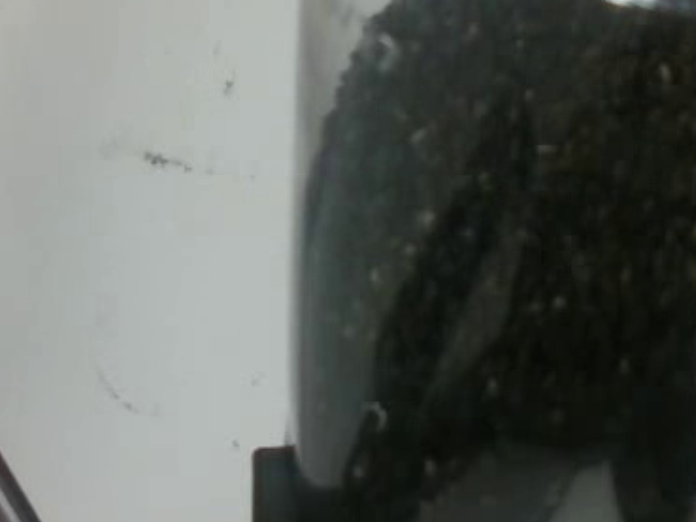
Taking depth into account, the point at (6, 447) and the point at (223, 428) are 0.197 m apart.
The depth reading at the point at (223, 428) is 0.476 m.
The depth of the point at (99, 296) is 0.548 m.
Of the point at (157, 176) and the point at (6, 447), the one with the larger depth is the point at (6, 447).
